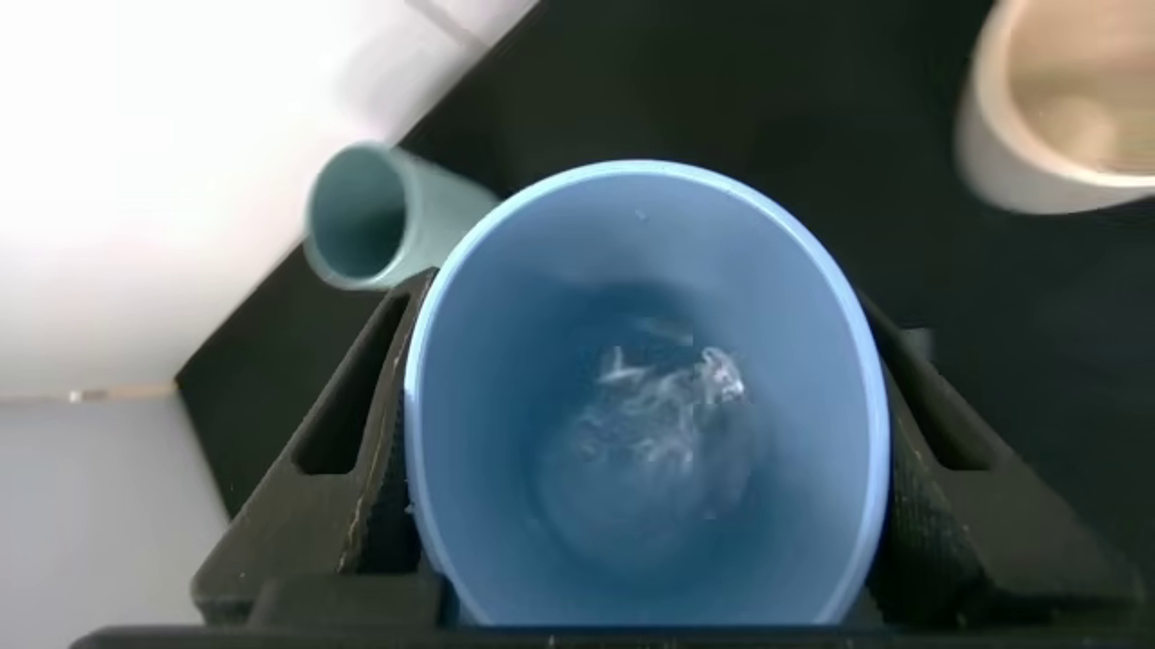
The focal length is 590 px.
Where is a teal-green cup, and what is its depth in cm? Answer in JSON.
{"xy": [394, 208], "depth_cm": 34.4}
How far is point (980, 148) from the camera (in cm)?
20.8
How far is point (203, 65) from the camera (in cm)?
30.9
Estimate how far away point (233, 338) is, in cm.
46.3
